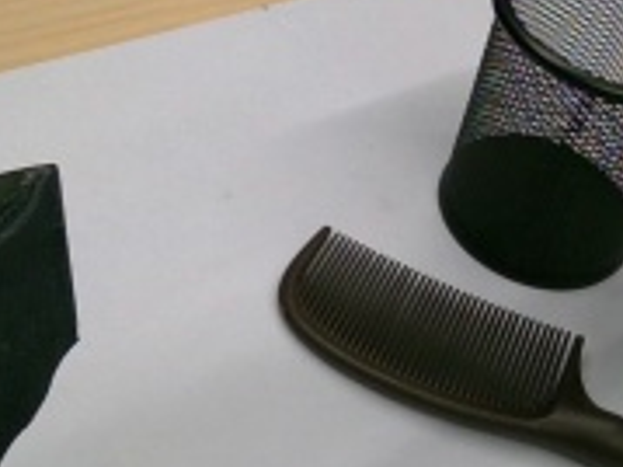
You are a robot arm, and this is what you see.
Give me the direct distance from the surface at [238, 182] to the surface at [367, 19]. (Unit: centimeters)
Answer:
13.9
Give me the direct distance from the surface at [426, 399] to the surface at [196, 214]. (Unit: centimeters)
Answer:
11.4
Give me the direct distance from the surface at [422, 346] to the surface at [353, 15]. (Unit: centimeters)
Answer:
20.5
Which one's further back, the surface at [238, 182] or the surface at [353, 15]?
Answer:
surface at [353, 15]
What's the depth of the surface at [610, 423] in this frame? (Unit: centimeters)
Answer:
23.9
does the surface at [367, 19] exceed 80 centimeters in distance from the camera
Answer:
no
